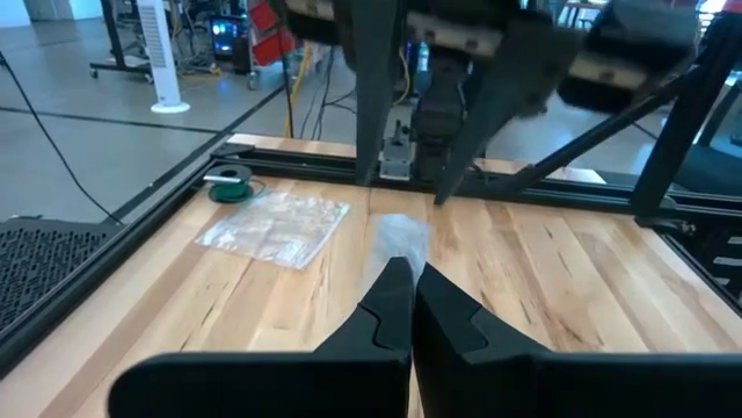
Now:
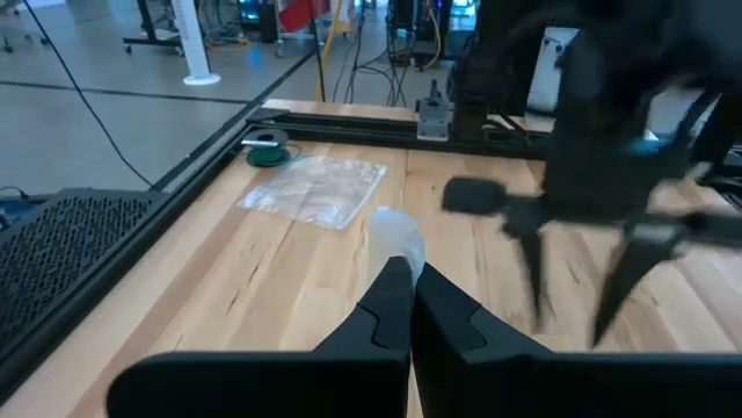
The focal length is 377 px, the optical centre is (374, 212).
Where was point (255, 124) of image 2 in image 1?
[219, 159]
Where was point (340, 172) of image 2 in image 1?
[302, 209]
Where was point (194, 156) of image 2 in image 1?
[157, 185]
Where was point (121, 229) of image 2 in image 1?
[69, 264]
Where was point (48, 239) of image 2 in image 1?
out of view
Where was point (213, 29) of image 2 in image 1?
[186, 58]
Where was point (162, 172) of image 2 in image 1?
[122, 201]
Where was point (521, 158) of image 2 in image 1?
[479, 198]
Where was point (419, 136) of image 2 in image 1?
[381, 175]
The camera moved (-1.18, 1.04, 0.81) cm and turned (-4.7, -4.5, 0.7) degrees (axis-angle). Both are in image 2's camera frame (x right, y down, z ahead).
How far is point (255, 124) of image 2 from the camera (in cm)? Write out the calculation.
In image 1: (219, 159)
Lens distortion: small
With the camera's turn undone = (219, 159) rotated by (4.7, 4.5, -0.7) degrees = (250, 131)
Shift in y = 131 - 124 = 7 px, too small to triangulate
Depth by eye: about 64.5 cm
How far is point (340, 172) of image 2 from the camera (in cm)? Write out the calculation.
In image 1: (302, 209)
Lens distortion: small
With the camera's turn undone = (302, 209) rotated by (4.7, 4.5, -0.7) degrees = (332, 179)
Shift in x = 332 - 340 = -8 px, too small to triangulate
Depth by eye: about 55.9 cm
